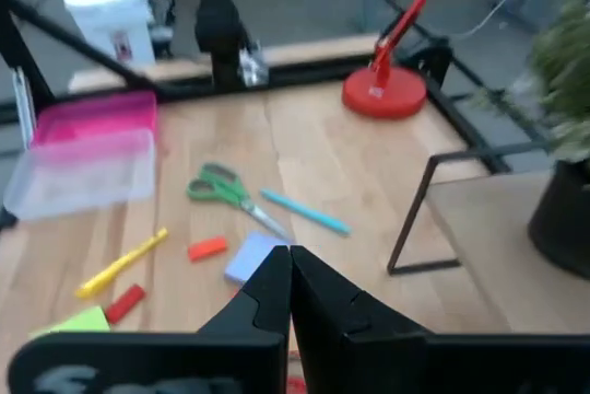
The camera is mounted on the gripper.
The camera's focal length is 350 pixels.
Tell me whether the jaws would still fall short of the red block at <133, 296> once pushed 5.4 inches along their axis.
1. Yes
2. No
1

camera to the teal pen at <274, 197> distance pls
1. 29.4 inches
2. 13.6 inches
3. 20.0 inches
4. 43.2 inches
3

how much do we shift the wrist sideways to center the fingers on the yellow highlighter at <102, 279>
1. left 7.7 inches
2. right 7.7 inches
1

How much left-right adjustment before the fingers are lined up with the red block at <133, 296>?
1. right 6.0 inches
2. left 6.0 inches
2

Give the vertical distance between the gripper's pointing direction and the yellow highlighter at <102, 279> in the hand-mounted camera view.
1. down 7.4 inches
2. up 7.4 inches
1

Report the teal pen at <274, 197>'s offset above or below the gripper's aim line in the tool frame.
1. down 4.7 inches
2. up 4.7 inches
1

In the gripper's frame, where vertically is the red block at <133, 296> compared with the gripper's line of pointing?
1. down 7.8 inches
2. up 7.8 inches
1

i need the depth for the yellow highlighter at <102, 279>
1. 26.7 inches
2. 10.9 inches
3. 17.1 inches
3

